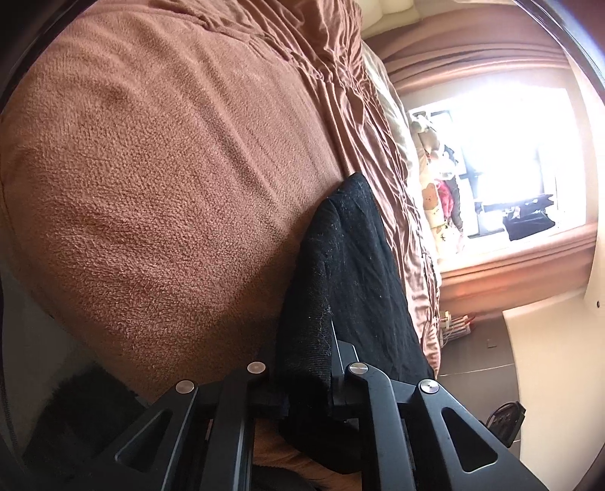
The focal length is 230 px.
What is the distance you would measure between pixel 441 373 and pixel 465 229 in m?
1.298

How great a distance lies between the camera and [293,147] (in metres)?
0.211

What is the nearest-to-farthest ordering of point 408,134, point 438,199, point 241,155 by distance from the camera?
point 241,155
point 408,134
point 438,199

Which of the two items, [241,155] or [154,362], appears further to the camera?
[241,155]

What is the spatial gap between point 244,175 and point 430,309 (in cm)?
85.3

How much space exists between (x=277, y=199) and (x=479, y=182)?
265.8 cm

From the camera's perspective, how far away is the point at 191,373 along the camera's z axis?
8.6 centimetres

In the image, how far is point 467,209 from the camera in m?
2.015

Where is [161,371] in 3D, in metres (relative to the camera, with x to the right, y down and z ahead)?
(-0.058, 0.045, 0.075)

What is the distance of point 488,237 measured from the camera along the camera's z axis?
6.711 ft

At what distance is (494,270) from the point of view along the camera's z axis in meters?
1.483

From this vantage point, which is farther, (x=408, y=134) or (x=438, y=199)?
(x=438, y=199)

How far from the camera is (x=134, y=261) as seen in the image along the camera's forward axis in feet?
0.238

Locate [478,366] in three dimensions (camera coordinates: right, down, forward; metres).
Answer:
(1.495, 0.908, 1.422)

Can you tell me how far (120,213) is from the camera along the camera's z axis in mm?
68

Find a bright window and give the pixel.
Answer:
[511,151]

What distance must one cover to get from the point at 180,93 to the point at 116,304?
0.400ft

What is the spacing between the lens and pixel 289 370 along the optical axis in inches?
3.00
